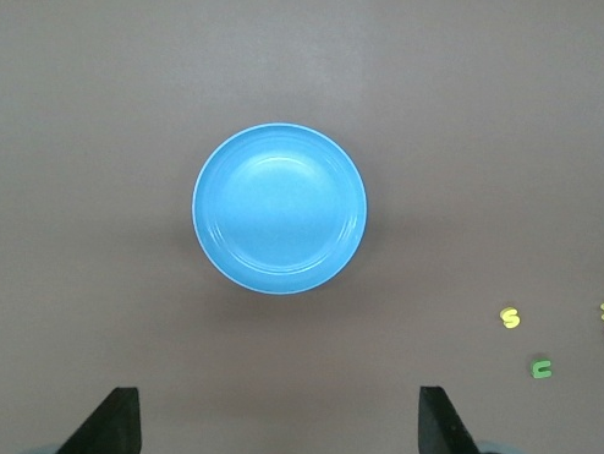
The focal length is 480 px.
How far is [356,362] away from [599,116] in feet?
1.383

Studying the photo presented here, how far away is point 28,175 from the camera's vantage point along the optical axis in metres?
0.551

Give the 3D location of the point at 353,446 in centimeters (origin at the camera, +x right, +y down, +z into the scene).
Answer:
(6.9, 29.0, 63.0)

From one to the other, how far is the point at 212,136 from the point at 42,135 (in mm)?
194

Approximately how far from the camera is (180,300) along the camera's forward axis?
0.585 metres

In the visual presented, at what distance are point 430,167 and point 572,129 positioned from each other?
176 mm

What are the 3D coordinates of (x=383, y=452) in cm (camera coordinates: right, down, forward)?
(10.9, 30.1, 63.4)

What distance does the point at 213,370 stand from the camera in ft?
1.982

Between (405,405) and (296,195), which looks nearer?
(296,195)

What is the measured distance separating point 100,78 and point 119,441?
0.488 metres

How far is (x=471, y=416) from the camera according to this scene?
0.627 metres

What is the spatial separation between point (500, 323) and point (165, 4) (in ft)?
1.816

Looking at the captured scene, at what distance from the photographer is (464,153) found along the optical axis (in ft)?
1.830

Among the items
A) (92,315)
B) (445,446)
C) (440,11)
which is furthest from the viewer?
(92,315)

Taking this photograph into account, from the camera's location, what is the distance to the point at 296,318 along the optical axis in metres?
0.593

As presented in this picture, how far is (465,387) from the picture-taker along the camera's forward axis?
61.8 centimetres

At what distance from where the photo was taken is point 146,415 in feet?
2.014

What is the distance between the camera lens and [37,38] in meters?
0.521

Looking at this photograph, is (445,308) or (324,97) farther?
(445,308)

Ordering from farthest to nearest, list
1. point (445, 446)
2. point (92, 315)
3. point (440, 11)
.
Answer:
point (92, 315), point (440, 11), point (445, 446)

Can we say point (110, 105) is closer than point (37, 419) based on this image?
Yes

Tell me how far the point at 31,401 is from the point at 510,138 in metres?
0.678

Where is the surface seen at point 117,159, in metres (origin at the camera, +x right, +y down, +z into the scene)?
(-0.213, -0.078, 0.550)
